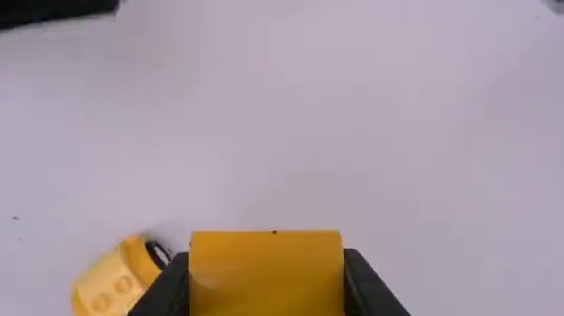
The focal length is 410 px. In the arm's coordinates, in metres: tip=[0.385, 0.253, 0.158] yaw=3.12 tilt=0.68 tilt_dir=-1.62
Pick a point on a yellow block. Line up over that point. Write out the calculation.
Yellow block: at (266, 288)
Where the gripper would land: (272, 274)
Error right in the picture: about -0.002 m
Error up in the picture: about -0.001 m
Picture right, in the arm's axes = (cos(yaw), sin(yaw)) = (cos(3.12), sin(3.12)) = (-1.000, 0.022)
Picture up, in the arm's axes = (-sin(yaw), cos(yaw)) = (-0.022, -1.000)
Move = error right * picture right + error up * picture up = -0.002 * (-1.000, 0.022) + (-0.001) * (-0.022, -1.000) = (0.002, 0.001) m
Target = tip + move = (0.385, 0.253) + (0.002, 0.001) = (0.387, 0.254) m
Length of the move = sqrt(0.002^2 + 0.001^2) = 0.002 m
Lined up already (within 0.02 m)? 0.002 < 0.02, so yes
